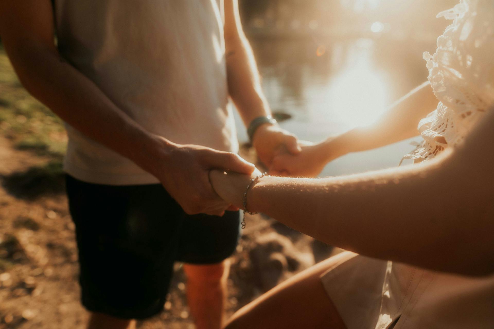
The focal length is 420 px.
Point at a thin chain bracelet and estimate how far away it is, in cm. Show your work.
Location: (245, 197)
Opposite edges: (242, 228), (258, 174)
Apparent size = √((258 − 242)² + (228 − 174)²) = 56 px
Physical size ≈ 9.5 cm
Distance = focal length × physical size ÷ apparent size = 420 × 9.5 ÷ 56 = 71.2 cm
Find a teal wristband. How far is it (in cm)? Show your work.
Location: (258, 124)
Opposite edges: (247, 133), (271, 116)
Apparent size = √((271 − 247)² + (133 − 116)²) = 29 px
Physical size ≈ 6.9 cm
Distance = focal length × physical size ÷ apparent size = 420 × 6.9 ÷ 29 = 99.9 cm
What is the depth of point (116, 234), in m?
0.822
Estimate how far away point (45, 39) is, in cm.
74.9
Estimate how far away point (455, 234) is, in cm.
53.4
